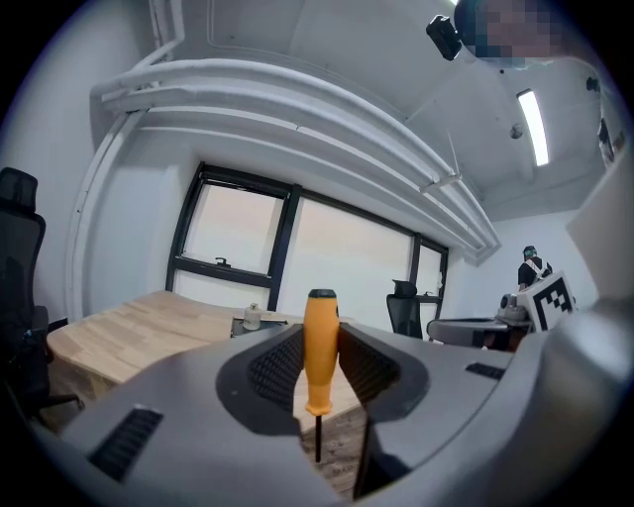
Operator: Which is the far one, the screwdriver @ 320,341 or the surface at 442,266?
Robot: In this photo, of the screwdriver @ 320,341 and the surface at 442,266, the more distant one is the surface at 442,266.
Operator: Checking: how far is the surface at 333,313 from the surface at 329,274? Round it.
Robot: The surface at 329,274 lies at a distance from the surface at 333,313 of about 130 centimeters.
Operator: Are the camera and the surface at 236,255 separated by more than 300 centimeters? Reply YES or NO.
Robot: NO
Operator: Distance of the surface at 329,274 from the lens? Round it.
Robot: From the lens, the surface at 329,274 is about 139 centimeters away.
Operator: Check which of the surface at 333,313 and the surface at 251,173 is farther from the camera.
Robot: Out of the surface at 333,313 and the surface at 251,173, the one further from the camera is the surface at 251,173.
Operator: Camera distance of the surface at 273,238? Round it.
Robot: The surface at 273,238 appears at a camera distance of 123 centimeters.
